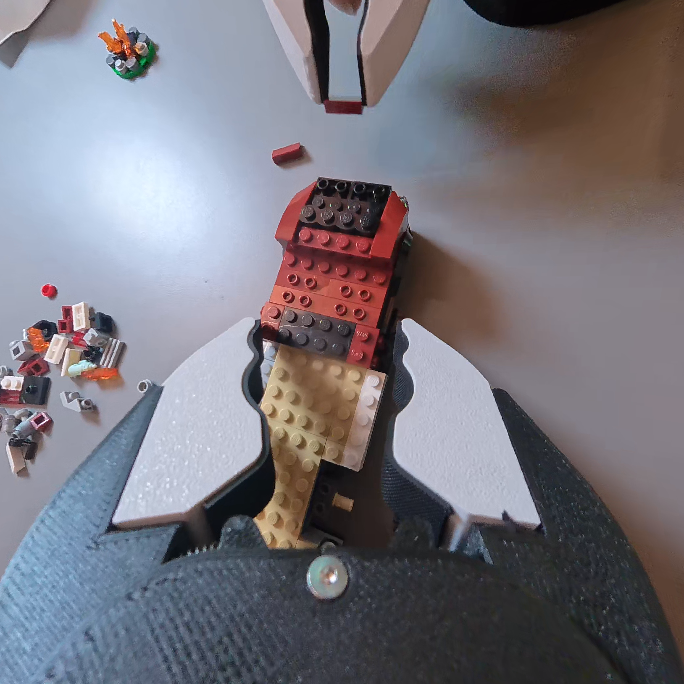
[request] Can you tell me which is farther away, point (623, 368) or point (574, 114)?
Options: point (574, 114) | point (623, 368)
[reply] point (574, 114)
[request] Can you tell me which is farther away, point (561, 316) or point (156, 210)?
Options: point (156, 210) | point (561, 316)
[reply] point (156, 210)
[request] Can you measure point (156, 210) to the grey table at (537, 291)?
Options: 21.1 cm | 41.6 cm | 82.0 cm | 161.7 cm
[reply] 21.1 cm
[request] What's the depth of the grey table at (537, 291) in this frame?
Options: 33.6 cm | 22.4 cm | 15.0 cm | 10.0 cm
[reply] 15.0 cm
